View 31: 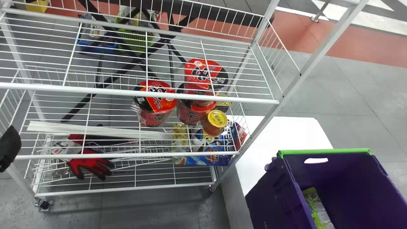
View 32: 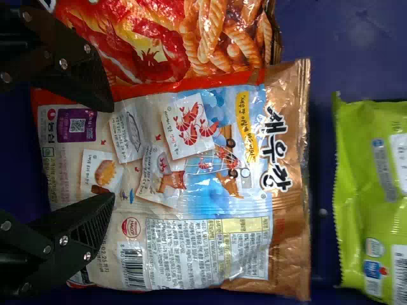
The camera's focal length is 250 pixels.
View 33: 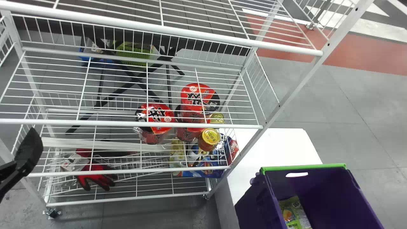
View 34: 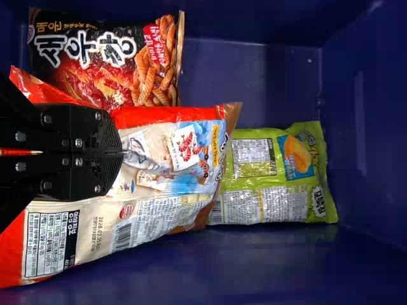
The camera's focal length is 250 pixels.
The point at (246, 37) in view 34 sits 0.304 meters from the camera.
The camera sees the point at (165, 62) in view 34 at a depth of 0.242 meters.
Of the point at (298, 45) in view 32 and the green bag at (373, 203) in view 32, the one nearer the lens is the green bag at (373, 203) in view 32.
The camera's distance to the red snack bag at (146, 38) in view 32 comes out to 0.168 meters.
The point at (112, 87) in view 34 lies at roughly 0.231 meters from the camera.
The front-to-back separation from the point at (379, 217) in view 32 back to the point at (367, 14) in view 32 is 0.040 meters.
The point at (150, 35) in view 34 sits 0.241 meters from the camera.
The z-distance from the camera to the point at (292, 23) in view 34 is 0.277 meters.
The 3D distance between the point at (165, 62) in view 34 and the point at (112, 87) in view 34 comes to 0.056 meters.
